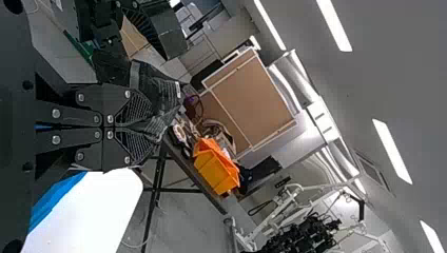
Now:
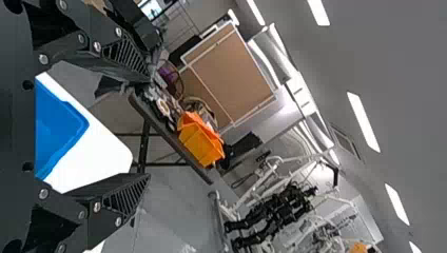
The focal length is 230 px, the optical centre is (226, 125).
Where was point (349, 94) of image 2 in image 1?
[375, 121]
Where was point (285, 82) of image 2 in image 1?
[306, 107]
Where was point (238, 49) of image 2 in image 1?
[259, 74]
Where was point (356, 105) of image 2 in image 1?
[384, 134]
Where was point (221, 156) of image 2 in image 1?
[237, 185]
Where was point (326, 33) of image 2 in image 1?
[349, 59]
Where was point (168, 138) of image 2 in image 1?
[183, 165]
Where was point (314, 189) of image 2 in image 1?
[337, 222]
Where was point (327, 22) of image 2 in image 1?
[349, 48]
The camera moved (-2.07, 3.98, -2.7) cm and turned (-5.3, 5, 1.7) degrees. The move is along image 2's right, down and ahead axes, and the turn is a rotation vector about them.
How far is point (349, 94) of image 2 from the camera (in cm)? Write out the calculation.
In image 1: (375, 121)
Lens distortion: small
Without the rotation = (375, 121) rotated by (5.3, -5, -1.7) degrees = (348, 96)
Disparity in y = 96 − 94 = 2 px, too small to triangulate
Depth ≈ 364.9 cm
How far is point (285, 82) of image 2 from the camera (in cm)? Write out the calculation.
In image 1: (306, 107)
Lens distortion: small
Without the rotation = (306, 107) rotated by (5.3, -5, -1.7) degrees = (284, 84)
Disparity in y = 84 − 82 = 2 px, too small to triangulate
Depth ≈ 454.9 cm
